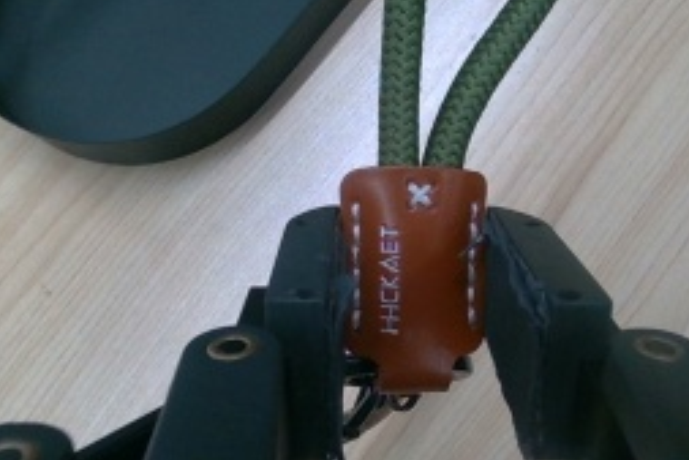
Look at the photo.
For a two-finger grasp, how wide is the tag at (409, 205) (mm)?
about 21 mm
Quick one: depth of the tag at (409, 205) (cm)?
about 9.2 cm
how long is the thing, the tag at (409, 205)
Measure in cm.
about 3.6 cm
